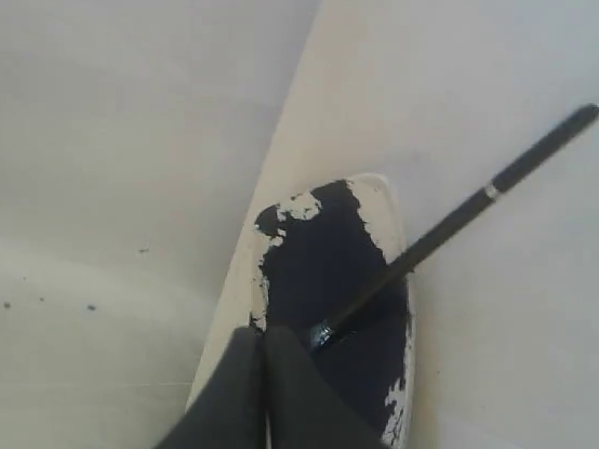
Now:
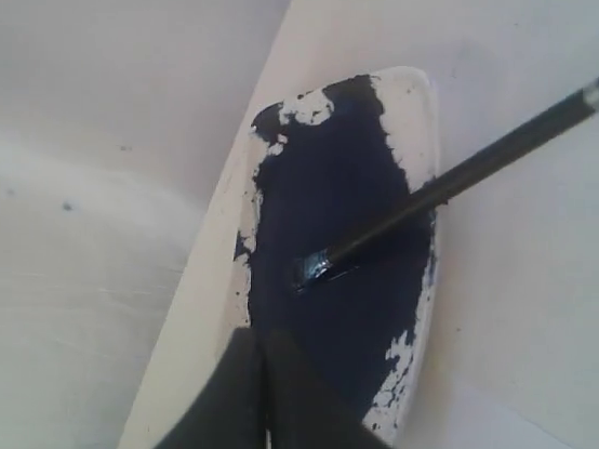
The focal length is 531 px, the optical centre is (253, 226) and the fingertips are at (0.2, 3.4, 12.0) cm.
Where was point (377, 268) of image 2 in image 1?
[370, 330]
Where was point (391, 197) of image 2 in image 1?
[373, 270]
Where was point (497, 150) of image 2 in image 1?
[444, 224]
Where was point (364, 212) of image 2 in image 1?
[354, 285]
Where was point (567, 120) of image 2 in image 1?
[480, 206]
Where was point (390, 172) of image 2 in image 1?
[371, 252]
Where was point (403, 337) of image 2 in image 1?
[397, 384]
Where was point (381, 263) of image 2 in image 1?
[372, 325]
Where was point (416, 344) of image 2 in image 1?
[406, 388]
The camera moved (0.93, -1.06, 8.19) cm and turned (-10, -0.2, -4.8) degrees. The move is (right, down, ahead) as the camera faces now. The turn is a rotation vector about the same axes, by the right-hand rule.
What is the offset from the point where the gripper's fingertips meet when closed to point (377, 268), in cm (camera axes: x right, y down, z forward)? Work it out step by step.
Match in image 1: (370, 330)
Lens distortion: small
With the camera's turn undone = (370, 330) rotated by (10, 0.2, 4.8) degrees = (364, 245)
Disparity in y = 245 - 268 = -23 px
Pixels from centre = 245 - 226 = 19 px
Depth = (focal length * move down - pixels from centre * move ahead) / disparity = (531 * (-1.06) - 19 * 8.19) / (-23) = (-562.86 - 155.61) / (-23) = -718.47 / (-23) = 31.2 cm
Right of the camera = (x - centre x) * depth / focal length = (377 - 253) * 31.2 / 531 = 7.3 cm
Down from the camera = (y - centre y) * depth / focal length = (268 - 226) * 31.2 / 531 = 2.5 cm
From the fingertips = (right, down, depth) - fingertips = (7.3, 2.5, 31.2) - (0.2, 3.4, 12.0) = (7.1, -0.9, 19.2) cm
Is that point where the fingertips would close? no
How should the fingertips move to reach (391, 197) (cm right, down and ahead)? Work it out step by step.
Match in image 1: (373, 270)
Lens distortion: small
With the camera's turn undone = (373, 270) rotated by (10, 0.2, 4.8) degrees = (375, 187)
Disparity in x = 375 - 391 = -16 px
Pixels from centre = 375 - 253 = 122 px
Depth = (focal length * move right - pixels from centre * move ahead) / disparity = (531 * 0.93 - 122 * 8.19) / (-16) = (493.83 - 999.18) / (-16) = -505.35 / (-16) = 31.6 cm
Right of the camera = (x - centre x) * depth / focal length = (391 - 253) * 31.6 / 531 = 8.2 cm
Down from the camera = (y - centre y) * depth / focal length = (197 - 226) * 31.6 / 531 = -1.7 cm
From the fingertips = (right, down, depth) - fingertips = (8.2, -1.7, 31.6) - (0.2, 3.4, 12.0) = (8.0, -5.1, 19.6) cm
Is that point where the fingertips would close? no
